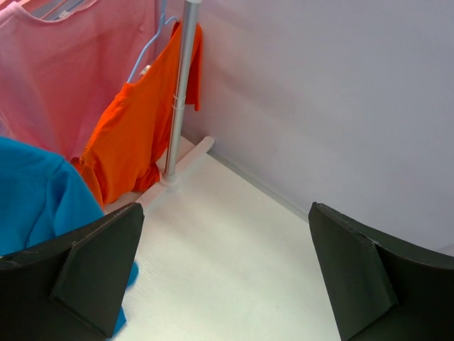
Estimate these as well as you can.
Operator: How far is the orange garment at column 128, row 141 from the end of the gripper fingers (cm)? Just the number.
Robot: 35.7
